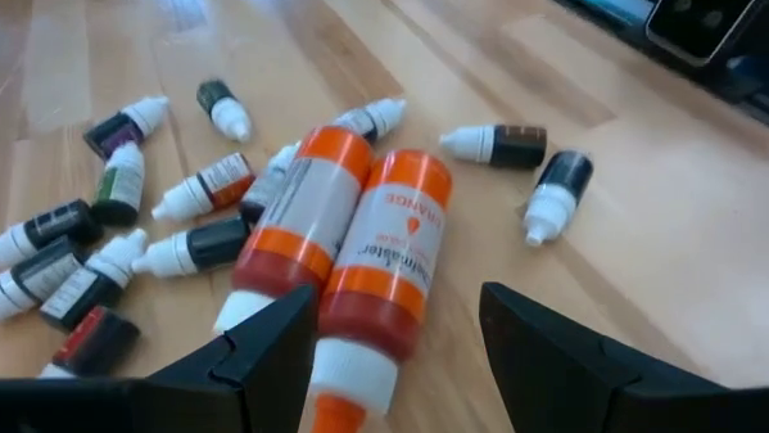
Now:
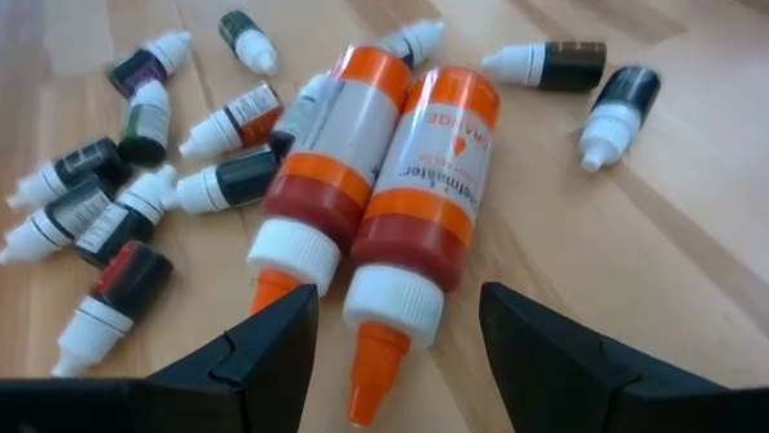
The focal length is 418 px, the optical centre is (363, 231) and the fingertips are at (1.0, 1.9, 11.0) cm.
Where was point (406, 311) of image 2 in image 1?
[361, 384]
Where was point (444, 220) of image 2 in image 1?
[398, 297]
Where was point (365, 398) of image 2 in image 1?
out of view
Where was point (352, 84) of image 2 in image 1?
[318, 162]
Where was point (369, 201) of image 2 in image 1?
[330, 275]
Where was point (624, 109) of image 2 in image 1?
[562, 191]
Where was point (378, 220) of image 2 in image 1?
[337, 295]
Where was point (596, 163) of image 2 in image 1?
[538, 240]
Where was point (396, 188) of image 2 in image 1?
[354, 265]
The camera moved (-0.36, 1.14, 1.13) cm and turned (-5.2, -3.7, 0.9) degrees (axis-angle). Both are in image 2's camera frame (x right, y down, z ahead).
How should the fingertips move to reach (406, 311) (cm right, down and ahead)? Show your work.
Match in image 1: (361, 384)
Lens distortion: small
Without the rotation = (361, 384) rotated by (5.2, 3.7, -0.9) degrees = (390, 342)
Disparity in y = 342 - 311 = 31 px
Pixels from centre = 342 - 231 = 111 px
Depth = (focal length * move down - pixels from centre * move ahead) / disparity = (418 * 1.14 - 111 * 1.13) / 31 = (476.52 - 125.43) / 31 = 351.09 / 31 = 11.3 cm
Right of the camera = (x - centre x) * depth / focal length = (406 - 363) * 11.3 / 418 = 1.2 cm
Down from the camera = (y - centre y) * depth / focal length = (311 - 231) * 11.3 / 418 = 2.2 cm
Offset = (right, down, depth) - fingertips = (1.2, 2.2, 11.3) - (1.0, 1.9, 11.0) = (0.2, 0.3, 0.3) cm
Would closing now pinch that exact spot? yes
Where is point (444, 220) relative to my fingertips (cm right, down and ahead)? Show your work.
Match in image 1: (398, 297)
Lens distortion: small
Without the rotation = (398, 297) rotated by (5.2, 3.7, -0.9) degrees = (426, 258)
Disparity in y = 258 - 220 = 38 px
Pixels from centre = 258 - 231 = 27 px
Depth = (focal length * move down - pixels from centre * move ahead) / disparity = (418 * 1.14 - 27 * 1.13) / 38 = (476.52 - 30.51) / 38 = 446.01 / 38 = 11.7 cm
Right of the camera = (x - centre x) * depth / focal length = (444 - 363) * 11.7 / 418 = 2.3 cm
Down from the camera = (y - centre y) * depth / focal length = (220 - 231) * 11.7 / 418 = -0.3 cm
Offset = (right, down, depth) - fingertips = (2.3, -0.3, 11.7) - (1.0, 1.9, 11.0) = (1.3, -2.2, 0.7) cm
Would closing now pinch that exact spot? no
